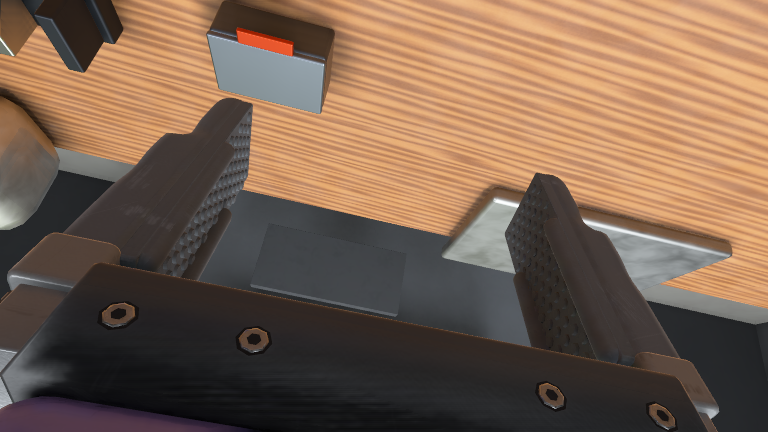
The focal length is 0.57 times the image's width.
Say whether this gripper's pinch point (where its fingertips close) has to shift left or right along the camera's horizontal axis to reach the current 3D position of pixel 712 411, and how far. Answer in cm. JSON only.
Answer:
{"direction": "right", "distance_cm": 5.9}

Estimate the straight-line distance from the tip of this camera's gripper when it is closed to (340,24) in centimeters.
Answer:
40.6

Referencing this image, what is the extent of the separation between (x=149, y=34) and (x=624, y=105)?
601 mm

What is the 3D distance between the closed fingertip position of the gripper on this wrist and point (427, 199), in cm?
68.0

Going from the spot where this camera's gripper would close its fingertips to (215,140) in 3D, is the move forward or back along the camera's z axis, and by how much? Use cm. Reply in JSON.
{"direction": "back", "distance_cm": 3.6}

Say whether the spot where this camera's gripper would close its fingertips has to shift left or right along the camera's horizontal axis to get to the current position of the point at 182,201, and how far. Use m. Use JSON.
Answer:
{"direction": "left", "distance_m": 0.045}

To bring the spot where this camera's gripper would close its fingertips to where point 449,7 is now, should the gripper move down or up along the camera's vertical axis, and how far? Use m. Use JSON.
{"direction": "up", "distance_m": 0.202}

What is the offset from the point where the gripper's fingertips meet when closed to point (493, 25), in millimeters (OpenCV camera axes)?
(115, -188, 318)

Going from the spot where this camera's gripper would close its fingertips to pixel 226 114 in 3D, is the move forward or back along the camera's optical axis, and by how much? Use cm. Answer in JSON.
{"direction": "back", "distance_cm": 2.5}

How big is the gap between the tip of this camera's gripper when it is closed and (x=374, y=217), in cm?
78.0

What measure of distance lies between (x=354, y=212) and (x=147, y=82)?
44.0 centimetres

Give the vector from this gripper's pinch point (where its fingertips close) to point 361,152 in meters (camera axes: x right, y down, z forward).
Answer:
(-0.039, -0.089, 0.571)

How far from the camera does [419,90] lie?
22.63 inches

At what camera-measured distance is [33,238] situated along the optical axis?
2600 millimetres

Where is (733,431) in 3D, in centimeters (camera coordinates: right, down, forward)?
(228.2, 140.7, 289.0)

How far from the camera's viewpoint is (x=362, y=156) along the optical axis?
0.73m

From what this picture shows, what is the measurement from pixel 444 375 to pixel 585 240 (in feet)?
0.24

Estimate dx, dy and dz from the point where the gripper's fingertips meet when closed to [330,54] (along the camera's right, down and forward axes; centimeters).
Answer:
(-6.3, -17.1, 35.6)

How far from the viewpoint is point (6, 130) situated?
70.3 cm

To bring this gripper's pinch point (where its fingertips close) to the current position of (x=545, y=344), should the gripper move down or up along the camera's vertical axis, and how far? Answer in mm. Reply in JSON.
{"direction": "down", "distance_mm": 49}
